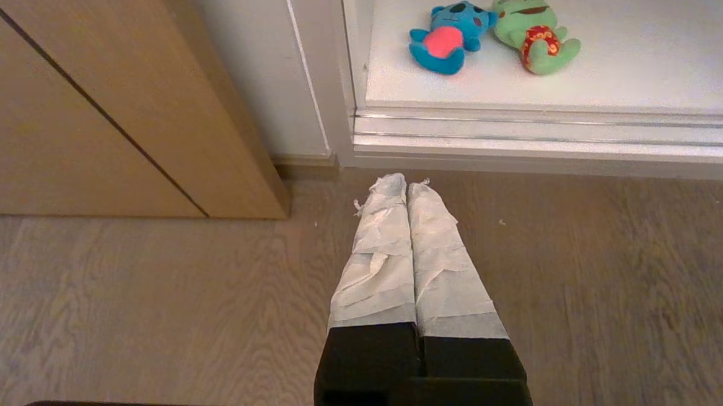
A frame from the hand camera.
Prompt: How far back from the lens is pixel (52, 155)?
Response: Looks like 23 inches.

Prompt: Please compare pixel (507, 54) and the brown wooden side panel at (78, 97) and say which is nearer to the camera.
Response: The brown wooden side panel at (78, 97), it seems.

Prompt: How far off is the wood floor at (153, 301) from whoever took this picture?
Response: Depth: 30 inches.

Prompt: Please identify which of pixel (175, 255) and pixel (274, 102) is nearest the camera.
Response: Pixel (274, 102) is closest.

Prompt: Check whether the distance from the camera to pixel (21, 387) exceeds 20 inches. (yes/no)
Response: yes

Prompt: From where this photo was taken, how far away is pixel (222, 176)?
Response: It's 25 inches away.

